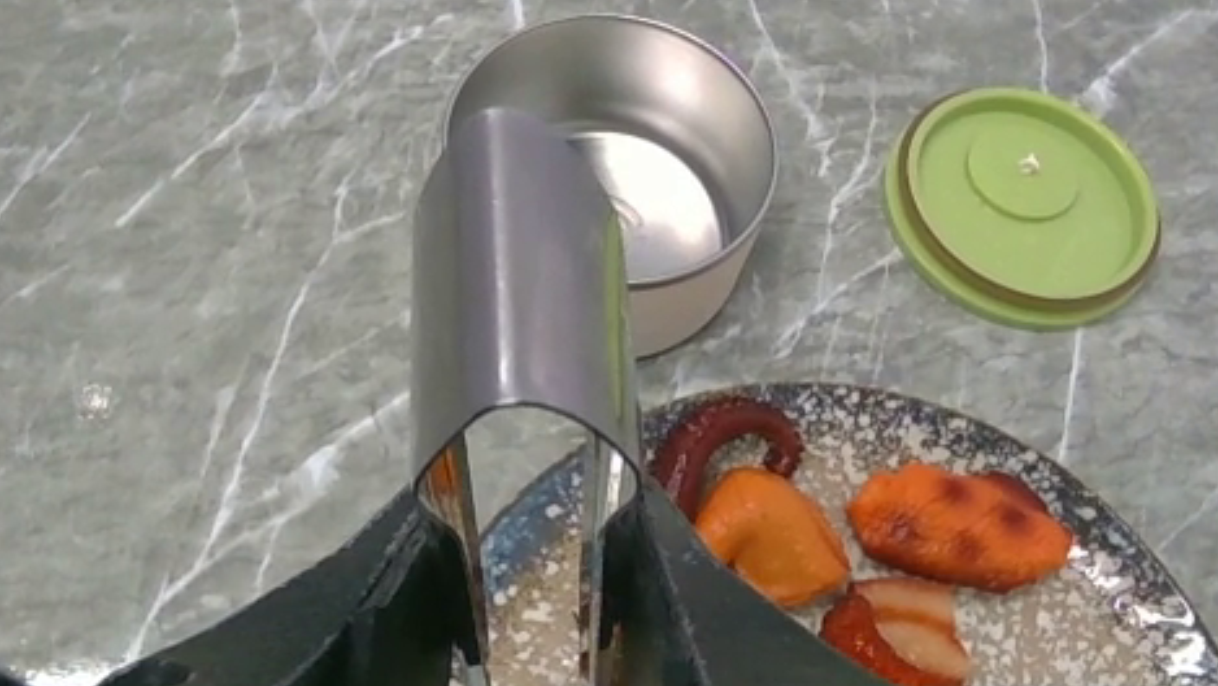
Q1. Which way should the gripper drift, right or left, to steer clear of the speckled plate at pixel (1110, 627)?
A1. left

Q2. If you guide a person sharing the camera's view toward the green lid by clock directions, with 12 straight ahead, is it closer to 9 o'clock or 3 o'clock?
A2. 3 o'clock

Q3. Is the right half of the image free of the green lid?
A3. no

